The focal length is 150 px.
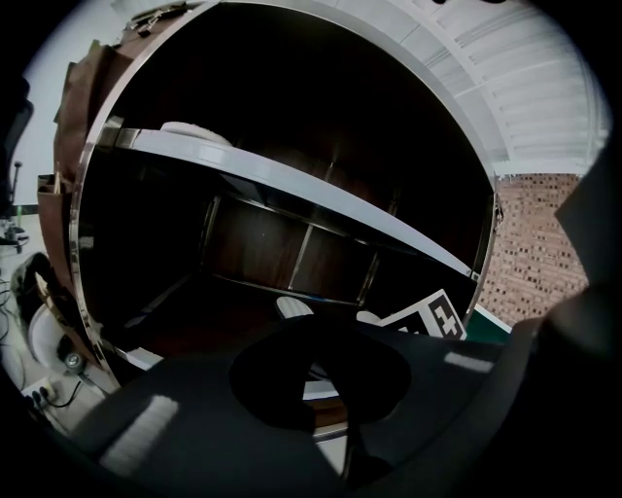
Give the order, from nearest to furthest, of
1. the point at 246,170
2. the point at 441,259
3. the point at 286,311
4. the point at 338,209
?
the point at 246,170 < the point at 338,209 < the point at 441,259 < the point at 286,311

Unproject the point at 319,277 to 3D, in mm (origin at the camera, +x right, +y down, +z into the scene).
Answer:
(33, 135, 596)

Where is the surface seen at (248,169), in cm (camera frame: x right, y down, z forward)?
(-5.4, -6.5, 11.2)

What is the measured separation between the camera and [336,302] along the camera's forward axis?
60.6cm

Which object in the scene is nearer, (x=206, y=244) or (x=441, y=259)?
(x=441, y=259)

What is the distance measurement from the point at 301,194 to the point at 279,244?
420mm

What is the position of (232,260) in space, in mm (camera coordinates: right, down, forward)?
(-286, 55, 495)

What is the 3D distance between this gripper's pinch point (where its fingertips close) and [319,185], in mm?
111

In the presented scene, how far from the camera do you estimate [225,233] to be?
18.76 inches

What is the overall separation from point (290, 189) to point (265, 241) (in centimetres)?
42.0

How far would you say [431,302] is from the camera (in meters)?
0.115

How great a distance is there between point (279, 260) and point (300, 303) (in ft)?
0.635

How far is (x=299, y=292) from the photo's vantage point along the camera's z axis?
58.2 centimetres

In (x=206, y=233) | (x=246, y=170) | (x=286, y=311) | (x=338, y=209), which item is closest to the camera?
(x=246, y=170)

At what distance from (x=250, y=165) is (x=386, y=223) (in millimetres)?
154

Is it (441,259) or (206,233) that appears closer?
(441,259)

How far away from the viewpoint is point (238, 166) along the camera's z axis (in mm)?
109

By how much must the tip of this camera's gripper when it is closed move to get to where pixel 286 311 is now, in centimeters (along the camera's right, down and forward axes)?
(-7.2, 11.7, 24.0)

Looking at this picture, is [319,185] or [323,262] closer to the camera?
[319,185]

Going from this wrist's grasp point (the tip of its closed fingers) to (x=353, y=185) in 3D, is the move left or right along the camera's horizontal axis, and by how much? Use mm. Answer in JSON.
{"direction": "right", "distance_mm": 165}

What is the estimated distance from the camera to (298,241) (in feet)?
1.798

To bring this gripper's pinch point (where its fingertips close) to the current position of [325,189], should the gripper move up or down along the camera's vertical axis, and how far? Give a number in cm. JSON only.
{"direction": "up", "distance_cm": 10.6}

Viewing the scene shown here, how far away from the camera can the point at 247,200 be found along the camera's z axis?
0.475 meters

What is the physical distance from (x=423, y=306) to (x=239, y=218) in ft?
1.759

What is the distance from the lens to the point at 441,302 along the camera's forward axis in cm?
11.6

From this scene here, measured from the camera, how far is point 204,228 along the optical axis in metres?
0.450

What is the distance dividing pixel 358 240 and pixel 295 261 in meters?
0.282
